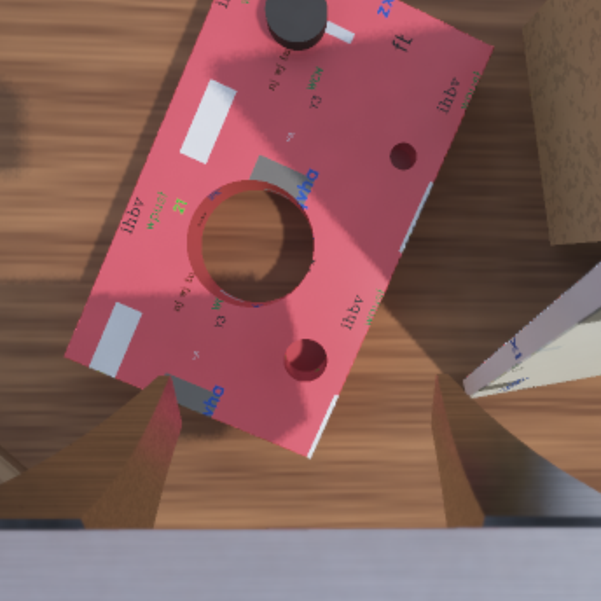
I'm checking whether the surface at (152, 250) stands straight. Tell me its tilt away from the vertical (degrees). 90°
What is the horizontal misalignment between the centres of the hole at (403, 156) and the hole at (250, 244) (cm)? 6.8 cm
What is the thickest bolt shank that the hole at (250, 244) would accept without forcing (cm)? 4.9 cm
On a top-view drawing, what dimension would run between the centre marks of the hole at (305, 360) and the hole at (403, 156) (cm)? 8.8 cm
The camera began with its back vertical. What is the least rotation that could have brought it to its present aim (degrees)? 86°
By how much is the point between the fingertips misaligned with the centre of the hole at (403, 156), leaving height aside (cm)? 8.4 cm
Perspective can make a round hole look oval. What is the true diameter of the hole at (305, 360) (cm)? 1.7 cm
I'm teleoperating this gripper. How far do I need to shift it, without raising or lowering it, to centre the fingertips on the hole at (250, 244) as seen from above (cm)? 4.6 cm
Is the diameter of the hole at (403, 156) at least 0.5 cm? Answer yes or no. Yes
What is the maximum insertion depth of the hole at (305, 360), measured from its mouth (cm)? 2.2 cm
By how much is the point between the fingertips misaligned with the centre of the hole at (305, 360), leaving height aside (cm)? 0.5 cm
